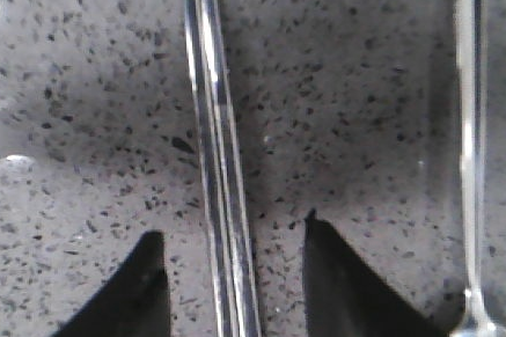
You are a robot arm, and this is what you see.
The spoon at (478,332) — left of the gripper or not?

No

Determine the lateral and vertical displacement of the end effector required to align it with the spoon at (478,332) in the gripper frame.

Right by 0.076 metres, down by 0.057 metres

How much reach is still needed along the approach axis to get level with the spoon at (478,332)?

0.047 metres

